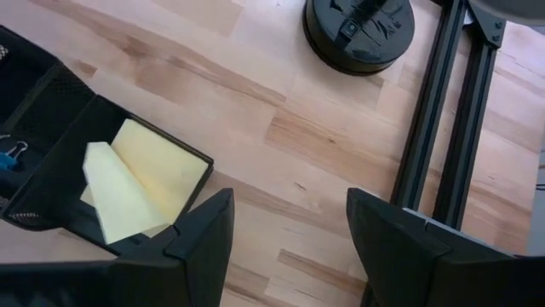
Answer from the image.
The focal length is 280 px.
farthest of point (255, 72) and point (360, 249) ... point (255, 72)
point (93, 145) camera range (millimetres) ... 206
nearest to cam (point (173, 128)|point (433, 49)) ... point (173, 128)
point (185, 195) depth (millimetres) ... 233
